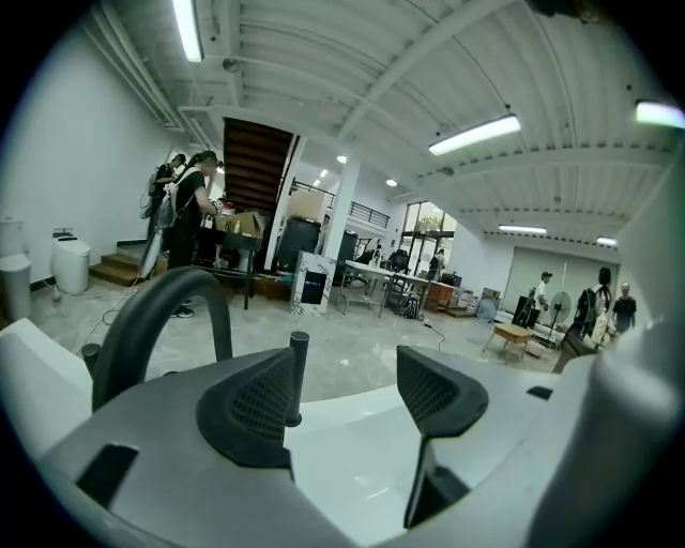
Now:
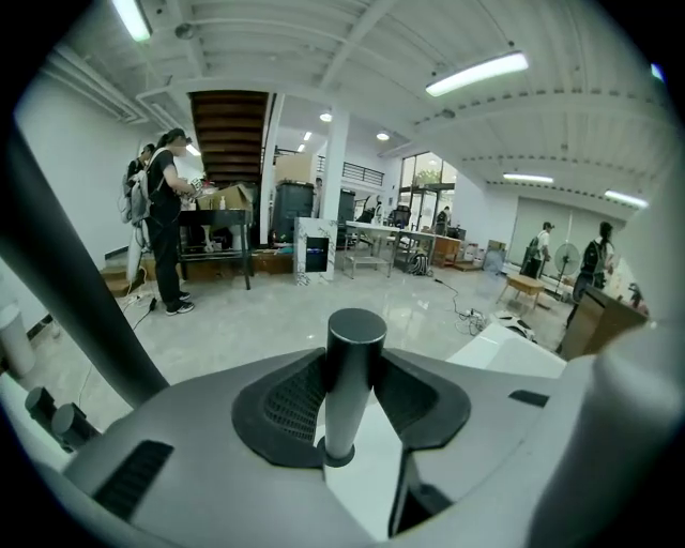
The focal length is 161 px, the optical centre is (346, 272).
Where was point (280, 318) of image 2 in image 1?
[271, 341]
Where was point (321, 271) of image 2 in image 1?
[315, 303]
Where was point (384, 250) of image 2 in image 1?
[378, 291]
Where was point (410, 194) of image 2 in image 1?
[412, 238]
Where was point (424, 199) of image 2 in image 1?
[424, 244]
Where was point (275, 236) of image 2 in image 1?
[279, 264]
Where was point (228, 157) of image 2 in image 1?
[249, 183]
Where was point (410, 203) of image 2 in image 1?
[411, 247]
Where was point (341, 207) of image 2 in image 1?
[343, 247]
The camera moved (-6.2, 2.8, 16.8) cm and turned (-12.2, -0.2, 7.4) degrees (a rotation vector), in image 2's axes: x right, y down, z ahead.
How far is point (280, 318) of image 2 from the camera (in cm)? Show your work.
Match in image 1: (271, 341)
Lens distortion: too large to triangulate
Depth by eye: about 128.6 cm
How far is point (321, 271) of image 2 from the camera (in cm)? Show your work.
Match in image 1: (315, 303)
Lens distortion: small
Corrected for the turn = (315, 303) rotated by (12.2, 0.2, -7.4) degrees = (318, 272)
Parallax in x = 318 - 321 = -3 px, too small to triangulate
Depth by eye: about 201.2 cm
